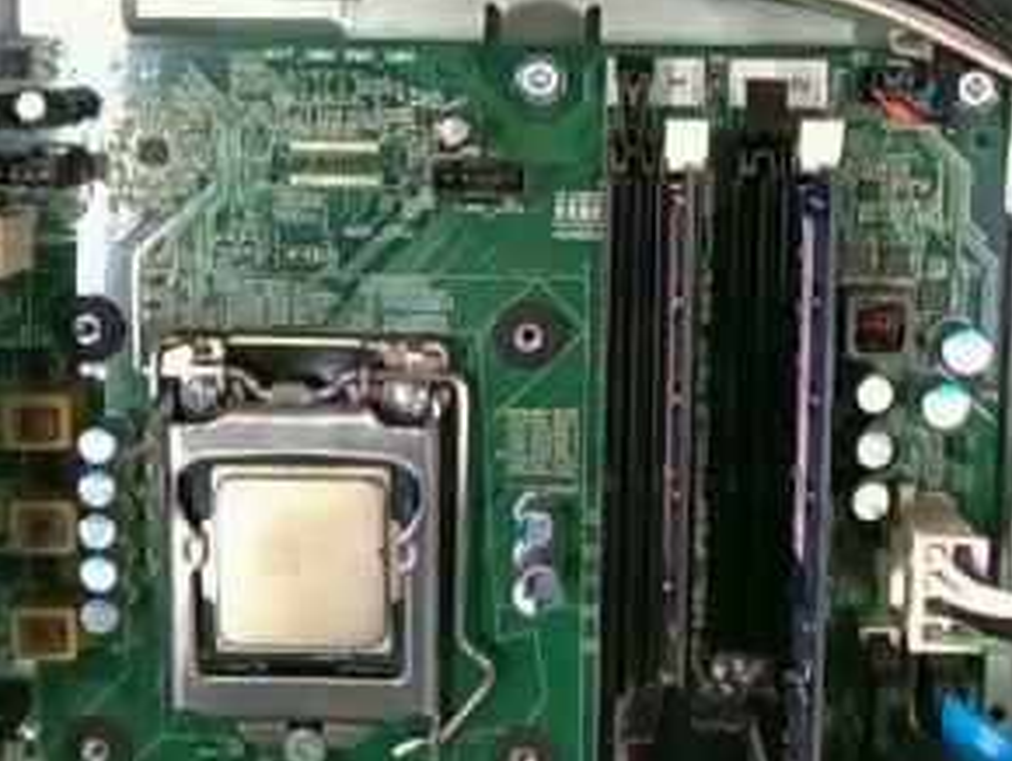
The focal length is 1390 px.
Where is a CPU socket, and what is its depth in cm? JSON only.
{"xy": [308, 448], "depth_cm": 23.3}
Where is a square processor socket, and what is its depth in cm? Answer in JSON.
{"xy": [301, 535], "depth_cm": 23.4}
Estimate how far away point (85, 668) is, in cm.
24.2
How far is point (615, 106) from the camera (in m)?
0.233
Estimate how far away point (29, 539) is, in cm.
23.4
